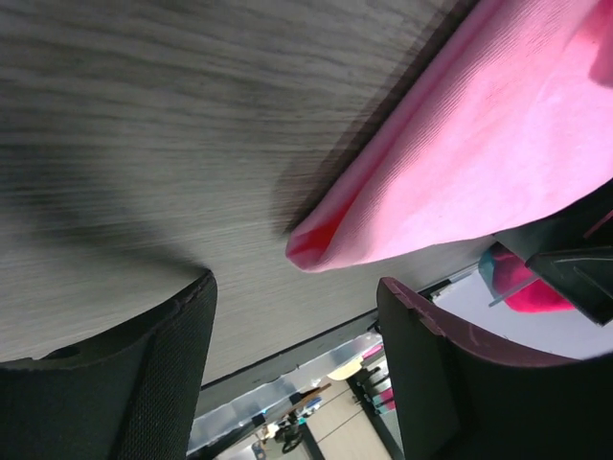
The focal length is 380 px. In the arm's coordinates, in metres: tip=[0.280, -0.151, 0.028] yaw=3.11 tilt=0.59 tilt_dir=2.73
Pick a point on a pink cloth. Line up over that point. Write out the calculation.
Pink cloth: pixel (447, 152)
Going straight down, the gripper lands at: (290, 264)
Error right in the image ≈ 0.058 m
Error up in the image ≈ 0.043 m
Image right, in the arm's axes = (cos(yaw), sin(yaw)) = (cos(3.11), sin(3.11)) = (-1.000, 0.032)
Image up, in the arm's axes = (-sin(yaw), cos(yaw)) = (-0.032, -1.000)
Move = error right * image right + error up * image up = 0.058 * (-1.000, 0.032) + 0.043 * (-0.032, -1.000) = (-0.059, -0.041) m
New position = tip + move = (0.280, -0.151) + (-0.059, -0.041) = (0.221, -0.192) m
Distance to move = sqrt((-0.059)^2 + (-0.041)^2) = 0.072 m
Lined up before the move (within 0.02 m)? 0.072 >= 0.02, so no
